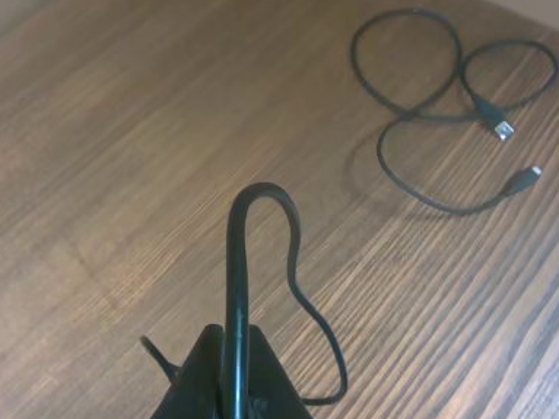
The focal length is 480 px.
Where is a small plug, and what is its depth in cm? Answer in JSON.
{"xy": [524, 178], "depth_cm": 40.4}
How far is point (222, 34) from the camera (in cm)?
54.2
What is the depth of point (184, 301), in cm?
39.6
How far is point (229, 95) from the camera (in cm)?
49.6
